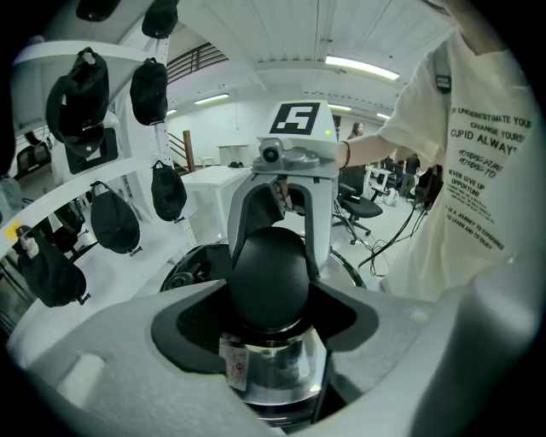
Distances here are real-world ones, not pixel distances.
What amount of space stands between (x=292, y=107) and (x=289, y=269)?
0.572 feet

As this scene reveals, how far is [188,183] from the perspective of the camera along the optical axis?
3.089 ft

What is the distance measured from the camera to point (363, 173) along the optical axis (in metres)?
1.482

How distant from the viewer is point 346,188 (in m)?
1.240

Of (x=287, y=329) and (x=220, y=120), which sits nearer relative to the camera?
(x=287, y=329)

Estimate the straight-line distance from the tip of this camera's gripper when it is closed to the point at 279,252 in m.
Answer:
0.025

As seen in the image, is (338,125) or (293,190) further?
(338,125)

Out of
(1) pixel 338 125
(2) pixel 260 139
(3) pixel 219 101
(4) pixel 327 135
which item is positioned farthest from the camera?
(1) pixel 338 125

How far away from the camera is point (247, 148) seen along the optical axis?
12.143ft

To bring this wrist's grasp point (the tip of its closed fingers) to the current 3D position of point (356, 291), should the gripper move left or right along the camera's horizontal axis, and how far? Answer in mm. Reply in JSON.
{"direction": "right", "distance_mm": 51}

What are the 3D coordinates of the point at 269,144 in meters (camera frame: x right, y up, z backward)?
(0.001, 0.077, -0.125)

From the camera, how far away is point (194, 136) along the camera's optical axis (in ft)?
11.924

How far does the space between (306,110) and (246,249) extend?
6.37 inches

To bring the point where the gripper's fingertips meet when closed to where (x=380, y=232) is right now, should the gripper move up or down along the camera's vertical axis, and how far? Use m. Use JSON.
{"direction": "down", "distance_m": 0.176}

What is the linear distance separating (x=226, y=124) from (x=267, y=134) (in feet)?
15.156

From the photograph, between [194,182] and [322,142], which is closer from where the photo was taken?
[322,142]

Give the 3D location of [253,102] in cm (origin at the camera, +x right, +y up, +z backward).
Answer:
(-44.2, 347.5, -312.3)

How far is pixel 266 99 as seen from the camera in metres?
3.044

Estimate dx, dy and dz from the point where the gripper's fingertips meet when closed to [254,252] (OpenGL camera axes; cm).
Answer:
(-2.0, 2.3, -0.2)

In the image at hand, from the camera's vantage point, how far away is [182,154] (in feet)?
10.358

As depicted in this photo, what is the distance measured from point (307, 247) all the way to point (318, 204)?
0.135ft

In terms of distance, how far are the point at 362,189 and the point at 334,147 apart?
6.336ft

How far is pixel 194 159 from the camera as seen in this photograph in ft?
13.050

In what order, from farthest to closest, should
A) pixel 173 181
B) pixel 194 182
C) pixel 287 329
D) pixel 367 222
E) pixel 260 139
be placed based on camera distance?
1. pixel 367 222
2. pixel 194 182
3. pixel 173 181
4. pixel 260 139
5. pixel 287 329

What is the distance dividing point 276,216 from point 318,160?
96 mm

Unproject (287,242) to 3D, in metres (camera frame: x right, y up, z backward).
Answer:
(0.016, -0.021, -0.103)

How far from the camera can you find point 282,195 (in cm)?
16.4
